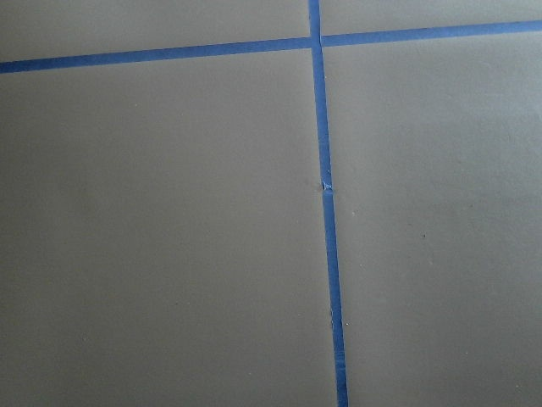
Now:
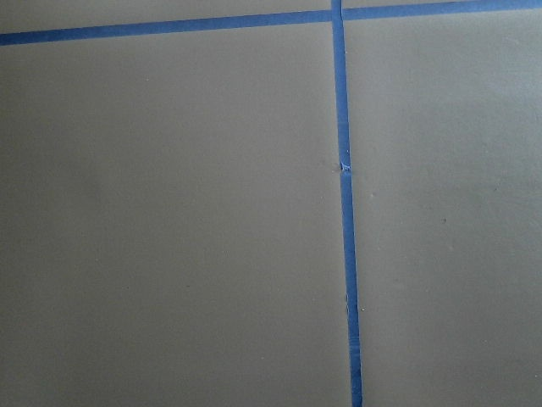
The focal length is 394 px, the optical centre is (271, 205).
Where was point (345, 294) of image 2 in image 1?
[330, 309]
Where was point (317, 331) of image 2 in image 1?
[302, 346]
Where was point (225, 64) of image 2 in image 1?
[210, 90]
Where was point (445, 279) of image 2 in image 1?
[425, 293]
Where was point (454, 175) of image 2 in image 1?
[431, 192]
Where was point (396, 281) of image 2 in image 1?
[379, 296]
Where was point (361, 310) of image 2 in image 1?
[345, 325]
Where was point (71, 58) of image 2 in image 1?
[62, 85]
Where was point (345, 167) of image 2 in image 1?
[326, 186]
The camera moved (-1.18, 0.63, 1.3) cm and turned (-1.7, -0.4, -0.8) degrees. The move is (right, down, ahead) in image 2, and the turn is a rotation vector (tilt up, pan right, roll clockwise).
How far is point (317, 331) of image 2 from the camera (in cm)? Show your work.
Match in image 1: (302, 346)
Lens distortion: small
Without the rotation = (302, 346) rotated by (1.7, 0.4, 0.8) degrees = (303, 333)
Parallax in x = 303 − 317 = -14 px
Pixels from centre = 303 − 271 = 32 px
Depth = (focal length × move right − pixels from centre × move ahead) ÷ parallax = (394 × (-1.18) − 32 × 1.3) ÷ (-14) = (-464.92 − 41.6) ÷ (-14) = -506.52 ÷ (-14) = 36.2 cm
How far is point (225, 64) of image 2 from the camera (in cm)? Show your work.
Match in image 1: (210, 90)
Lens distortion: small
Without the rotation = (210, 90) rotated by (1.7, 0.4, 0.8) degrees = (214, 76)
Parallax in y = 76 − 64 = 12 px
Pixels from centre = 76 − 205 = -129 px
Depth = (focal length × move down − pixels from centre × move ahead) ÷ parallax = (394 × 0.63 − (-129) × 1.3) ÷ 12 = (248.22 − (-167.7)) ÷ 12 = 415.92 ÷ 12 = 34.7 cm
